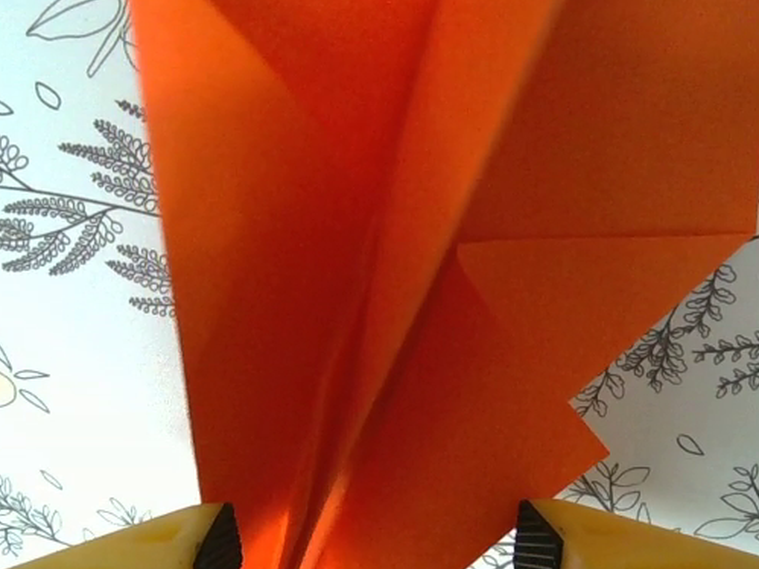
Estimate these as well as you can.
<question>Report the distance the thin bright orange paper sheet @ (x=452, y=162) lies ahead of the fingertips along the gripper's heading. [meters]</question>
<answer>0.022 m</answer>
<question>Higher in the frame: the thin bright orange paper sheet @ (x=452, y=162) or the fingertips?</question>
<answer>the thin bright orange paper sheet @ (x=452, y=162)</answer>
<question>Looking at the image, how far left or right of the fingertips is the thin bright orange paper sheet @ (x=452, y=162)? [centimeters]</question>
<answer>right by 1.1 cm</answer>
